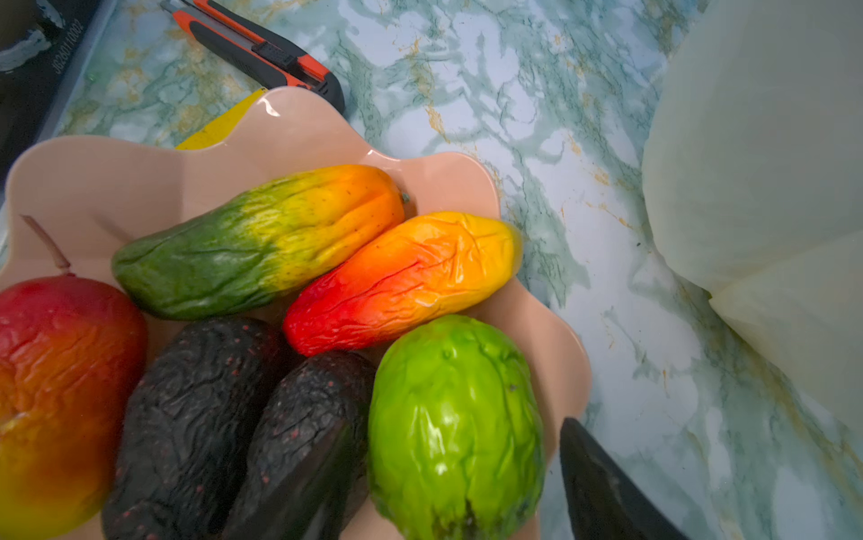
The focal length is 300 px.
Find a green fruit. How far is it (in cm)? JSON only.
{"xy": [456, 464], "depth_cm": 8.0}
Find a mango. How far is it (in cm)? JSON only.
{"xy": [214, 267], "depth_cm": 12.3}
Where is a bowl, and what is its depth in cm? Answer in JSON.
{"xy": [103, 190], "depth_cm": 12.9}
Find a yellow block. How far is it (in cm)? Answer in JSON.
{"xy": [217, 130], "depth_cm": 19.2}
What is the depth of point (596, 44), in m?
0.303
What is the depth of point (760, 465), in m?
0.191
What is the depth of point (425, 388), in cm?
8.9
